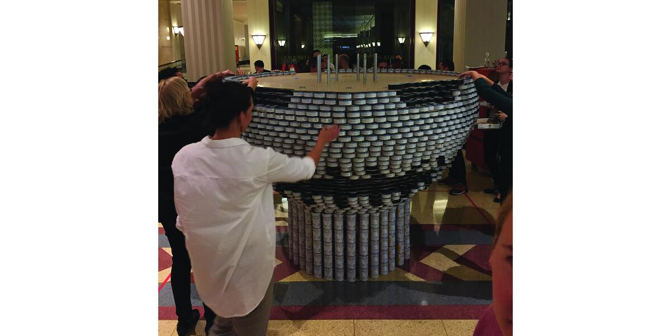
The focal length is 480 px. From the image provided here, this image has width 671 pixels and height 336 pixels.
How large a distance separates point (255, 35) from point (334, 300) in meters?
7.50

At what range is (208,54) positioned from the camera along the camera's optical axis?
2047 millimetres

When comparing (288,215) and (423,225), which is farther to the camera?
(423,225)

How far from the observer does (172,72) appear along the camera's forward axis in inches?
53.5

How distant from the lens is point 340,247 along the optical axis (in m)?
2.12

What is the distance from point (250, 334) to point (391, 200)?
0.83 metres

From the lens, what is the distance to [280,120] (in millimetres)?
1288

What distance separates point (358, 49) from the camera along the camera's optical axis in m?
9.69

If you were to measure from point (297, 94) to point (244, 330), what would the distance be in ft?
2.05

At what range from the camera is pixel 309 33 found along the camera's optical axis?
31.1 feet

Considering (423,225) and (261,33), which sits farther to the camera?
(261,33)

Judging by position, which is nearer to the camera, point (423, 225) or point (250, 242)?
point (250, 242)

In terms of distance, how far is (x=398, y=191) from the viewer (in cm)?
185

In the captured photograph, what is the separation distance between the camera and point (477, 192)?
364cm

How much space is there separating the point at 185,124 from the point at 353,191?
72cm

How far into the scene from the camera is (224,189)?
3.45 feet

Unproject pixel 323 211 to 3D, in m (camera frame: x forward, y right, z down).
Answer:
(2.03, -0.05, 0.19)

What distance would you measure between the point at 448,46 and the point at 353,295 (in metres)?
7.74

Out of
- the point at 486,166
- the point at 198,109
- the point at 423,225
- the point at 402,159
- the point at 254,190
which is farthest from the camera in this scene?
the point at 486,166

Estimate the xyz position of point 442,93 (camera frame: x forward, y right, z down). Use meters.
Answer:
(1.47, 0.33, -0.23)

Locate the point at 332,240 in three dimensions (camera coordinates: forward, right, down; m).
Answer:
(2.14, -0.01, 0.32)

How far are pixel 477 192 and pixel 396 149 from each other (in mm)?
2336

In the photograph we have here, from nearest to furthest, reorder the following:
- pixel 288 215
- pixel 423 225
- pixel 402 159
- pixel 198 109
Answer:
pixel 198 109
pixel 402 159
pixel 288 215
pixel 423 225
